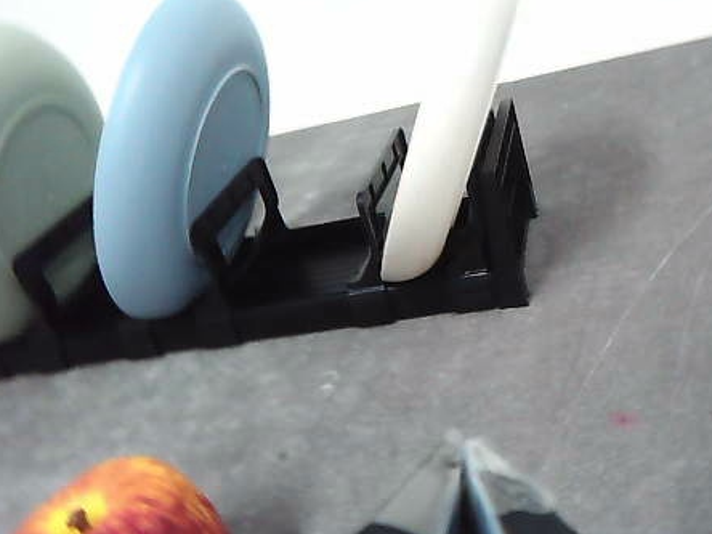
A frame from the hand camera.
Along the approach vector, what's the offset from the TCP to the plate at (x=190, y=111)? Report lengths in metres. around 0.260 metres
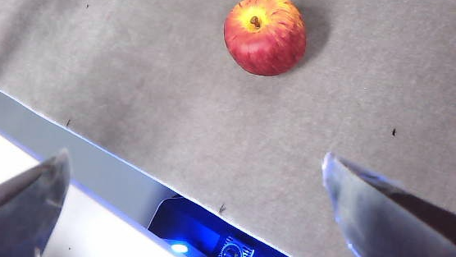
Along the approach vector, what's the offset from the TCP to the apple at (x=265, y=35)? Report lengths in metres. around 0.191 metres
